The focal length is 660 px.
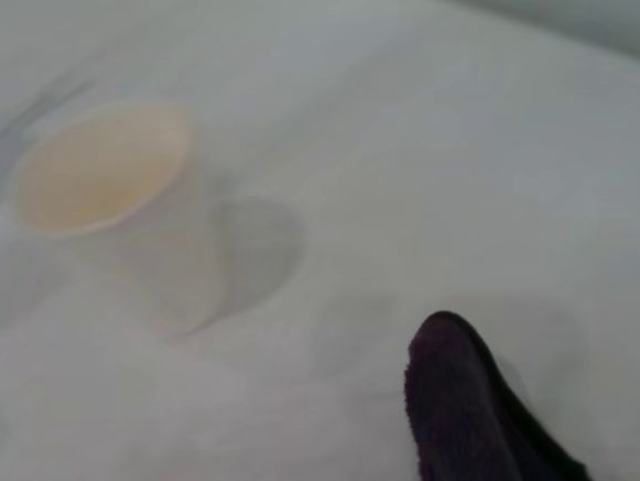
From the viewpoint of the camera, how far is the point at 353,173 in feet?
1.11

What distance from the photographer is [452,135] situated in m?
0.34

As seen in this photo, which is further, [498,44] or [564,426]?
[498,44]

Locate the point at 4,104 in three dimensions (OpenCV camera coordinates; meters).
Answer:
(-0.215, -0.093, 0.466)

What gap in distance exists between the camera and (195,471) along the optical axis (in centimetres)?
25.2

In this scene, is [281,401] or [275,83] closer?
[281,401]

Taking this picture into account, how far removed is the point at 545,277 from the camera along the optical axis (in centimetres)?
27.1

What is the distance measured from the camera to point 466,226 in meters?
0.30

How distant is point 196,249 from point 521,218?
0.464ft

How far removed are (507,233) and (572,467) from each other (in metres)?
0.11

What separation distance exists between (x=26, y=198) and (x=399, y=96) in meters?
0.20

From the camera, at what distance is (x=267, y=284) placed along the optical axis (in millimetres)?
304

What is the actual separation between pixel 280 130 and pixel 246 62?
80 millimetres

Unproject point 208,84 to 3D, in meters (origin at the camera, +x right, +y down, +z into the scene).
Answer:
(-0.070, -0.098, 0.423)

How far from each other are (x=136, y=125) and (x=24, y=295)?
0.398ft

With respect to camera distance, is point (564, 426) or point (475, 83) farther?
point (475, 83)

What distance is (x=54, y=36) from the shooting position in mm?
517

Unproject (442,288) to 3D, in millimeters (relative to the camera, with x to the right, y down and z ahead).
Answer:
(51, 20, 279)

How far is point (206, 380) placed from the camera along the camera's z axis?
27.7 cm

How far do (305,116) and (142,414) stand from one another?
0.613ft

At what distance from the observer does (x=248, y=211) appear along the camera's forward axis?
33.8 cm
